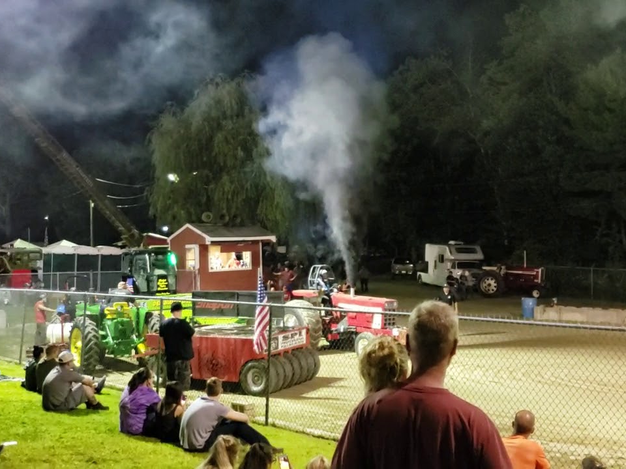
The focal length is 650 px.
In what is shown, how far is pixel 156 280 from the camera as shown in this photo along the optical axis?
798 inches

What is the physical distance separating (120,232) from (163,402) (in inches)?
1377

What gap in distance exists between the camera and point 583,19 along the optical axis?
1434 inches

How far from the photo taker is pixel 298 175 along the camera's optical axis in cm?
3663

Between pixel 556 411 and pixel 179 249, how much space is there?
23.5 metres

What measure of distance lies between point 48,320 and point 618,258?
28787 mm

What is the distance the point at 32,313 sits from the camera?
799 inches

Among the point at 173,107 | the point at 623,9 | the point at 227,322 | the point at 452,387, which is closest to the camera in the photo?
the point at 452,387

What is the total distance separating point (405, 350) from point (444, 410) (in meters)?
0.99

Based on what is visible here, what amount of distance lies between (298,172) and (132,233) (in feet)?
35.5

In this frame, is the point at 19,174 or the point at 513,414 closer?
the point at 513,414

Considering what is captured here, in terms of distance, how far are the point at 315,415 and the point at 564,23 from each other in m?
34.4

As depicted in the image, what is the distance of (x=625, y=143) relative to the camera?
105 feet

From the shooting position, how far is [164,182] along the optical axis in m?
38.0

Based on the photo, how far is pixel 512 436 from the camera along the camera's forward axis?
4.71 m

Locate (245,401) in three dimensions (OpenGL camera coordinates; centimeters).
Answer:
(-112, -279, -1096)

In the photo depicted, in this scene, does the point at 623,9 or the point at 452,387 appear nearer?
the point at 452,387

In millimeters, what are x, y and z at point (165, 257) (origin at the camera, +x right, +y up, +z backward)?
(-4590, -725, -20738)

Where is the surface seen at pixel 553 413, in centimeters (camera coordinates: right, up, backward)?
(376, -280, -1000)

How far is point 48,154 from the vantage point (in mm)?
40792

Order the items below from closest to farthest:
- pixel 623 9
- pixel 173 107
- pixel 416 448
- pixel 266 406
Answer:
pixel 416 448, pixel 266 406, pixel 623 9, pixel 173 107

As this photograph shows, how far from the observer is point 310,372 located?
12.4 meters

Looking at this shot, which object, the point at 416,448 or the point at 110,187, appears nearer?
the point at 416,448
